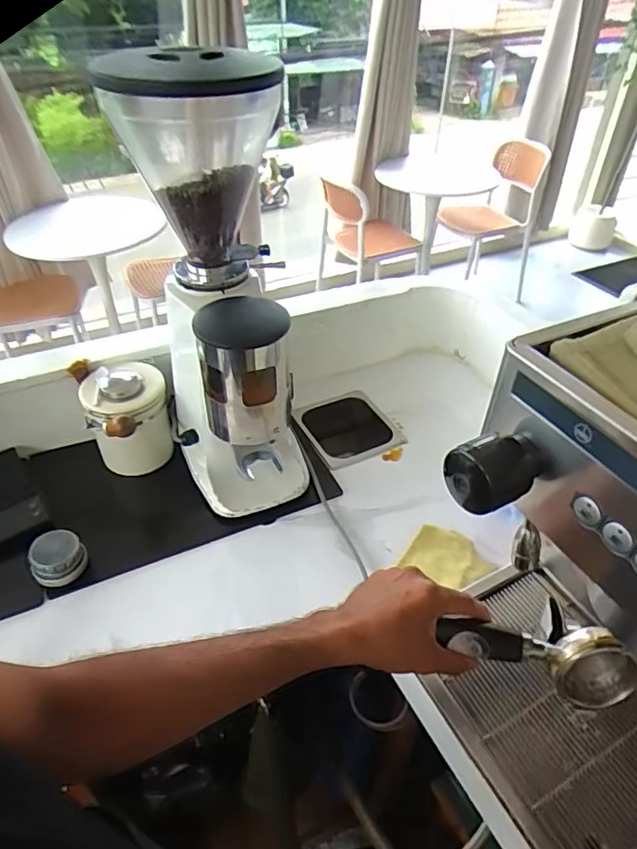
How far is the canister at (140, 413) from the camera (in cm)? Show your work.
Edge pixels: (127, 361), (127, 477)
Physical size ≈ 18.8 cm
Size in pixels = 477 − 361 = 116 px
Focal length ≈ 550 px
Depth = focal length × physical size ÷ size in pixels = 550 × 18.8 ÷ 116 = 89.1 cm
